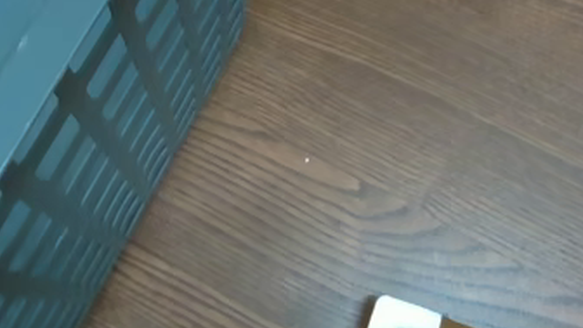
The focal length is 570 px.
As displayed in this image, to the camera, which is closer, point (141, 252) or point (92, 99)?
point (92, 99)

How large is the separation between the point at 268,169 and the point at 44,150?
24.7 centimetres

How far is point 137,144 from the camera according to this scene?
29.3cm

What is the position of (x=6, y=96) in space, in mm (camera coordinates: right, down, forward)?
(-77, -18, 152)

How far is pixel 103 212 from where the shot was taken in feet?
0.95

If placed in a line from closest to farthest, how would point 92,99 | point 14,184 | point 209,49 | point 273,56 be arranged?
point 14,184 < point 92,99 < point 209,49 < point 273,56

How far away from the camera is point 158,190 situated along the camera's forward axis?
419 millimetres

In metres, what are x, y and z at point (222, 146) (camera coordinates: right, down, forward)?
(-0.052, -0.012, 0.431)

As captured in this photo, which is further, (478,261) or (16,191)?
(478,261)

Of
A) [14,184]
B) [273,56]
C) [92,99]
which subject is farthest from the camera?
[273,56]

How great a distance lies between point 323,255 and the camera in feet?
1.34

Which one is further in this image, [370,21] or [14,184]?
[370,21]

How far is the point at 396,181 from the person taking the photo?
1.397 feet

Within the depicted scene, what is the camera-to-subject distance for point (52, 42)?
0.16 meters

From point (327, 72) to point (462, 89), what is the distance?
0.350ft

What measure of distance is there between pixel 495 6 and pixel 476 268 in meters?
0.22

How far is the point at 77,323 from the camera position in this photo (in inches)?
13.72

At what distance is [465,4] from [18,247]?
39.5cm

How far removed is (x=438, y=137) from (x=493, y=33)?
102 mm

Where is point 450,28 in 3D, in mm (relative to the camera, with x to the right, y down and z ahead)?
(127, -108, 465)

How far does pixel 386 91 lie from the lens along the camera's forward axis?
448 millimetres

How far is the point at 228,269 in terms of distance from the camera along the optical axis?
40.3cm

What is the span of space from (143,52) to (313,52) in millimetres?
239
